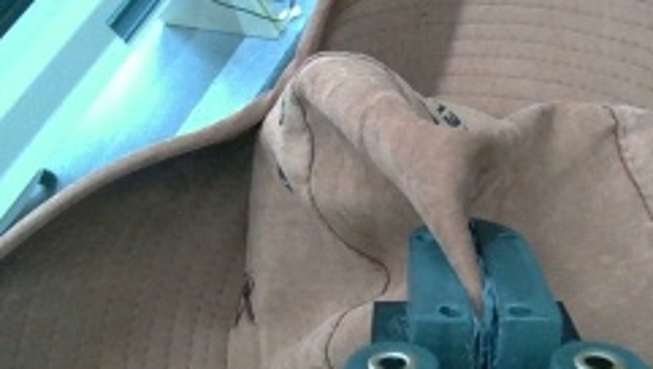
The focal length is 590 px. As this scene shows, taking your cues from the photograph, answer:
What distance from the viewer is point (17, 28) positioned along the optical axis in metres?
1.366

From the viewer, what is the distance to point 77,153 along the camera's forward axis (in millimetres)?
2018

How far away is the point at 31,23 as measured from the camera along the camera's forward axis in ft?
4.523

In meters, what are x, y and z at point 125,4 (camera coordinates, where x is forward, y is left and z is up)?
(1.523, 0.472, 0.428)

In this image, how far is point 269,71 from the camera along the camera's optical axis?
1.815 metres

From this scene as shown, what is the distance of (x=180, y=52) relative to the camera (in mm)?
2077

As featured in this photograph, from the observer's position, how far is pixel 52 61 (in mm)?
1438

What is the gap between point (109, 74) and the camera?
1.548 meters

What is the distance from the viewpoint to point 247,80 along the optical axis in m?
1.838

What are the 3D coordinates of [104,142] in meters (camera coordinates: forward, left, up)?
(1.983, 0.694, 0.127)

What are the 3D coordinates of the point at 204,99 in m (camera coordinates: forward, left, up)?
(1.881, 0.362, 0.255)

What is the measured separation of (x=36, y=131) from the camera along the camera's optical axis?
4.787 feet
